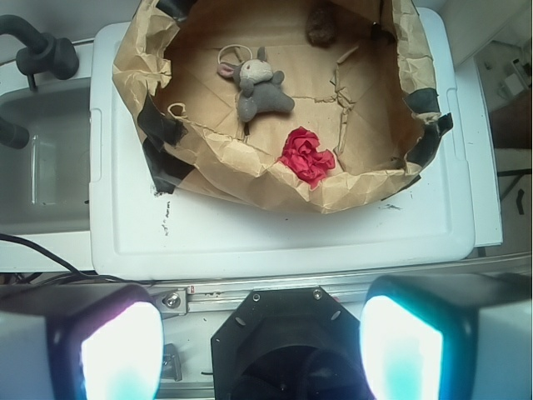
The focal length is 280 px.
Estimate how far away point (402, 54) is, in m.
0.198
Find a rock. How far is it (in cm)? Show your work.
Location: (321, 23)
Edge pixels: (306, 25), (336, 25)
Size in pixels = 336 - 306 = 30 px
True size: about 3.2 cm
Depth = focal length * true size / size in pixels = 280 * 3.2 / 30 = 29.9 cm
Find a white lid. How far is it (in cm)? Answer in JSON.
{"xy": [251, 234], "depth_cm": 28.2}
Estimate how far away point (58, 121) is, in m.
0.295
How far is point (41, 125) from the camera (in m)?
0.296
